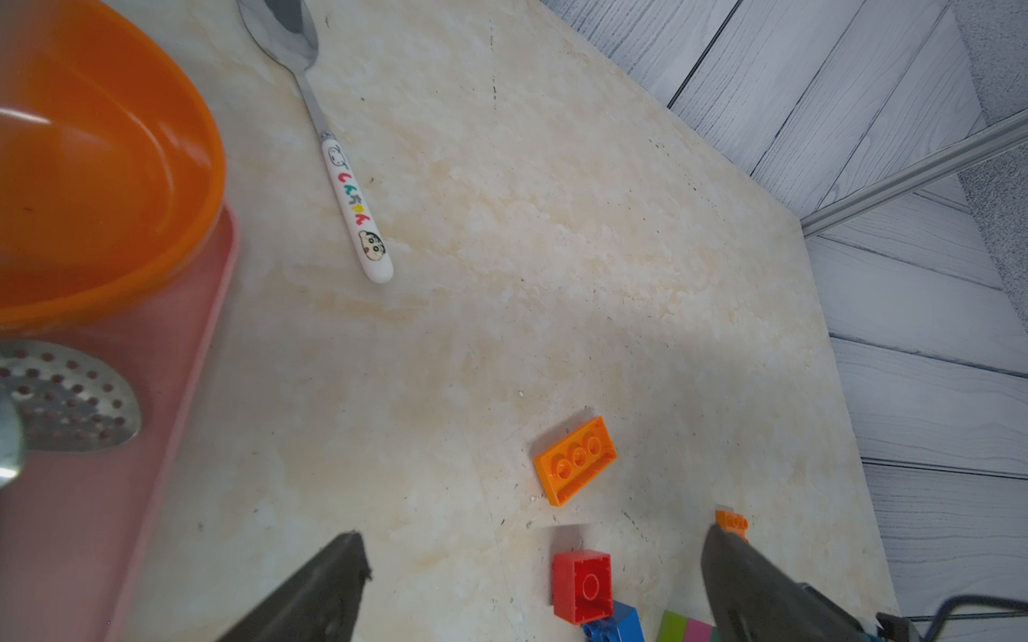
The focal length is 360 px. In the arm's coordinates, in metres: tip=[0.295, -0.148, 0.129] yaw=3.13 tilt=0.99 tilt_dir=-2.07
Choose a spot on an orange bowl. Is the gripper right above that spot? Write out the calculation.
Orange bowl: pixel (100, 167)
Spot straight below the gripper: (393, 514)
Error right in the image ≈ -0.136 m
Error up in the image ≈ 0.126 m
Image right, in the arm's axes = (cos(yaw), sin(yaw)) = (cos(3.13), sin(3.13)) = (-1.000, 0.012)
Image up, in the arm's axes = (-sin(yaw), cos(yaw)) = (-0.012, -1.000)
Move = error right * image right + error up * image up = -0.136 * (-1.000, 0.012) + 0.126 * (-0.012, -1.000) = (0.134, -0.128) m
Target = tip + move = (0.295, -0.148) + (0.134, -0.128) = (0.429, -0.276) m
Length of the move = sqrt(0.134^2 + (-0.128)^2) = 0.185 m
Lined up (within 0.02 m)? 0.185 >= 0.02, so no
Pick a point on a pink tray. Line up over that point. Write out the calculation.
Pink tray: pixel (138, 445)
Spot straight below the gripper: (393, 514)
Error right in the image ≈ -0.101 m
Error up in the image ≈ 0.028 m
Image right, in the arm's axes = (cos(yaw), sin(yaw)) = (cos(3.13), sin(3.13)) = (-1.000, 0.012)
Image up, in the arm's axes = (-sin(yaw), cos(yaw)) = (-0.012, -1.000)
Move = error right * image right + error up * image up = -0.101 * (-1.000, 0.012) + 0.028 * (-0.012, -1.000) = (0.101, -0.029) m
Target = tip + move = (0.295, -0.148) + (0.101, -0.029) = (0.396, -0.177) m
Length of the move = sqrt(0.101^2 + (-0.029)^2) = 0.105 m
Lined up already (within 0.02 m)? 0.105 >= 0.02, so no
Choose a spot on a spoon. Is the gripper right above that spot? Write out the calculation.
Spoon: pixel (358, 205)
Spot straight below the gripper: (393, 514)
Error right in the image ≈ -0.044 m
Error up in the image ≈ 0.153 m
Image right, in the arm's axes = (cos(yaw), sin(yaw)) = (cos(3.13), sin(3.13)) = (-1.000, 0.012)
Image up, in the arm's axes = (-sin(yaw), cos(yaw)) = (-0.012, -1.000)
Move = error right * image right + error up * image up = -0.044 * (-1.000, 0.012) + 0.153 * (-0.012, -1.000) = (0.042, -0.154) m
Target = tip + move = (0.295, -0.148) + (0.042, -0.154) = (0.337, -0.302) m
Length of the move = sqrt(0.042^2 + (-0.154)^2) = 0.160 m
Lined up (within 0.02 m)? 0.160 >= 0.02, so no
